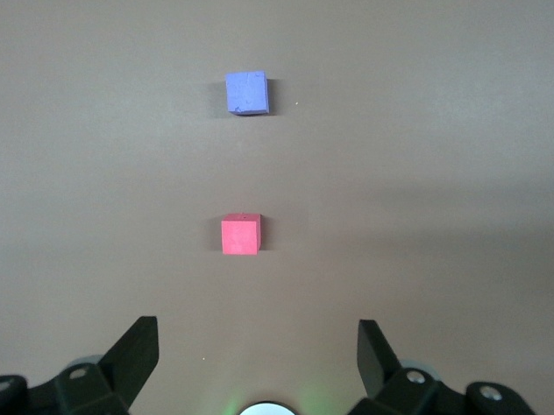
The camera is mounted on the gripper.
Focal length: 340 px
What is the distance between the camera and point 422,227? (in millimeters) Around 614 mm
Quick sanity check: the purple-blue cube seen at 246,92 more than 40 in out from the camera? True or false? False
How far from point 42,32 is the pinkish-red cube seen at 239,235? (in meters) Around 0.490 m
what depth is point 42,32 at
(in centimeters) Around 59.0 cm
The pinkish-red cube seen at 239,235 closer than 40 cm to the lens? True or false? False
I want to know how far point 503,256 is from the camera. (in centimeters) Around 61.5 cm
